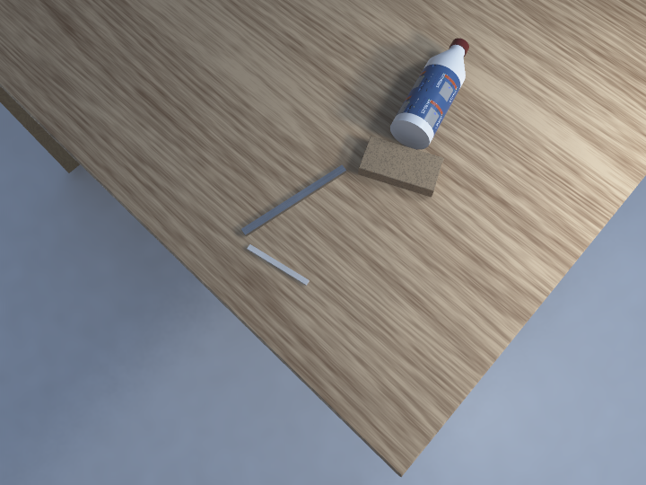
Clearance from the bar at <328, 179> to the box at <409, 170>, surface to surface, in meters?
0.02
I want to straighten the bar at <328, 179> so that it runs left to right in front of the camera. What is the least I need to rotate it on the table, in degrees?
35
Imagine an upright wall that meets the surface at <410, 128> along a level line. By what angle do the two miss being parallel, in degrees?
0
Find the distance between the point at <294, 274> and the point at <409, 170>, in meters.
0.24
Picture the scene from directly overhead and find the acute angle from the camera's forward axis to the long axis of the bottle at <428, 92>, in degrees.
29
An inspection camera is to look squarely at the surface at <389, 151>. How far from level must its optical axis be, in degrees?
90
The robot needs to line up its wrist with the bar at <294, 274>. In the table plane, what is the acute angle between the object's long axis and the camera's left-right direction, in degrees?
32
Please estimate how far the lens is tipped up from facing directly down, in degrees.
20
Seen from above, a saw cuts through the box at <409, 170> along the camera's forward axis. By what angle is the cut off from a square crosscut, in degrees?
19
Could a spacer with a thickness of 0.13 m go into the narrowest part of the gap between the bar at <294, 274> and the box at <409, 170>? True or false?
True
